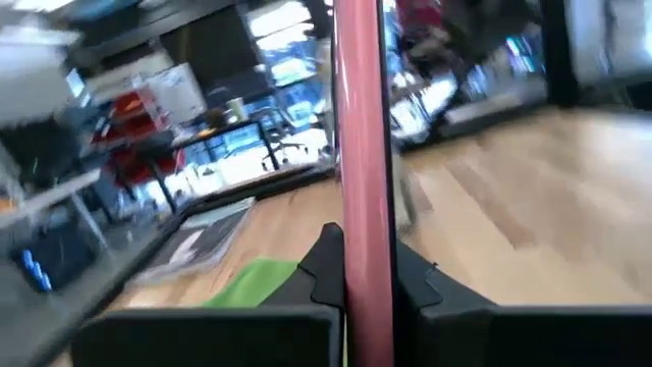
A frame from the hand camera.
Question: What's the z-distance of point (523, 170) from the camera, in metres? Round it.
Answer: I'd say 0.41 metres.

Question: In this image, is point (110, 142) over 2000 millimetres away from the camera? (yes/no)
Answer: yes

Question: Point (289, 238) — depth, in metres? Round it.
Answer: The depth is 0.46 metres.

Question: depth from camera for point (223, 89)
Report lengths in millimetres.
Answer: Somewhere near 4003 millimetres.

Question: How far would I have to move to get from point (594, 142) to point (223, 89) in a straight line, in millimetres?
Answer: Estimated: 4090 millimetres.

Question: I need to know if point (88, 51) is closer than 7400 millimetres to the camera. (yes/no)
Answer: yes

